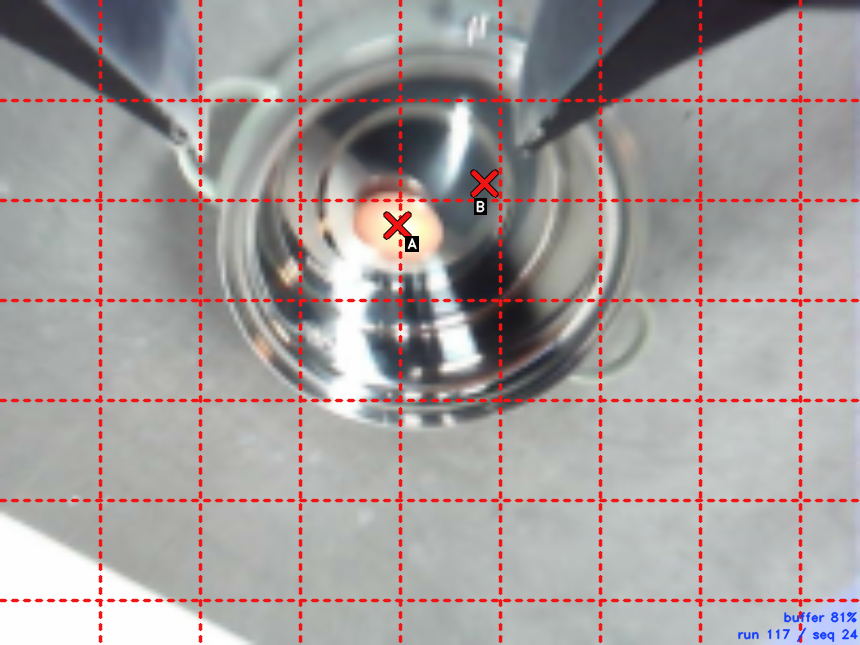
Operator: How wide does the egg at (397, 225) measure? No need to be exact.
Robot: 2 inches
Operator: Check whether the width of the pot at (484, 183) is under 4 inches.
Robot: no
